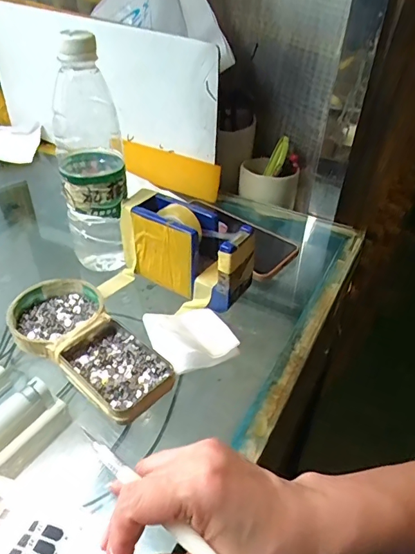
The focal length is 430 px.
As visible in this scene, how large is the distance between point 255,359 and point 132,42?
46.0 centimetres

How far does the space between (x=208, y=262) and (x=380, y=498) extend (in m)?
0.252

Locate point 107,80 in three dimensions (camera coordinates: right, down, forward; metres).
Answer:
(-0.140, -0.275, 0.598)

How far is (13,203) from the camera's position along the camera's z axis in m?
0.868

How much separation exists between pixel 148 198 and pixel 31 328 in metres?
0.169

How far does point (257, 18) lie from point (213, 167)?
0.222m

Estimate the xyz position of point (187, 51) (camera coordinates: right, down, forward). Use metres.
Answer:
(-0.024, -0.268, 0.507)

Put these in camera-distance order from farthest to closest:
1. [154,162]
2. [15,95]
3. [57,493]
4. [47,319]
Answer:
[15,95] → [154,162] → [47,319] → [57,493]

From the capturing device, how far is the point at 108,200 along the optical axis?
1.370ft

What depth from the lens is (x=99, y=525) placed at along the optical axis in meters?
0.272

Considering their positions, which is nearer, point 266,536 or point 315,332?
point 266,536

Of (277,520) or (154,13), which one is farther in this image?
(154,13)

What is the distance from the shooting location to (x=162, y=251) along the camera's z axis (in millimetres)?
426

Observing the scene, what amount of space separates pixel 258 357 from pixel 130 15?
528mm

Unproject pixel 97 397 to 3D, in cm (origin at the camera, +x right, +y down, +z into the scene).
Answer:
(-8.4, 9.1, 33.0)

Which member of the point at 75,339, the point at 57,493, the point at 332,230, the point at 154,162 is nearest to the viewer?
the point at 57,493

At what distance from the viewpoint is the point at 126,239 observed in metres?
0.447

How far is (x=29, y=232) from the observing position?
90.9 centimetres

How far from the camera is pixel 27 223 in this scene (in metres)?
0.899

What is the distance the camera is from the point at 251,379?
24.98 inches

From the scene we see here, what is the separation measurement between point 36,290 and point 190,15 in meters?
0.424

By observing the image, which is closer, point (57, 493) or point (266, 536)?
point (266, 536)

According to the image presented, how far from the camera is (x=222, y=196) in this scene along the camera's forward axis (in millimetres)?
618
